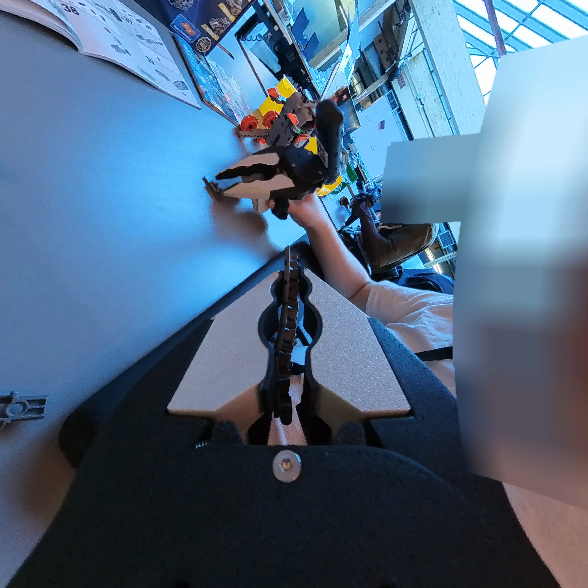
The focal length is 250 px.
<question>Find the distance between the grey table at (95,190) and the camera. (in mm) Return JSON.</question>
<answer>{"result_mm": 199}</answer>
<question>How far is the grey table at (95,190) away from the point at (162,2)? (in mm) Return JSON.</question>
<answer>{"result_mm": 406}</answer>
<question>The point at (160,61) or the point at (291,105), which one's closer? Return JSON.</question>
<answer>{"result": "point at (160,61)"}</answer>
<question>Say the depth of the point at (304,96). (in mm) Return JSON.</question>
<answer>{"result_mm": 454}</answer>
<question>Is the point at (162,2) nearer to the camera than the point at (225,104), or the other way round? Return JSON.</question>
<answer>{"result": "point at (162,2)"}</answer>
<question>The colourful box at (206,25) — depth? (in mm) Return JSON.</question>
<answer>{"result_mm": 442}</answer>
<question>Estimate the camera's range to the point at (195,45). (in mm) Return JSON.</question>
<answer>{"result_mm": 466}</answer>
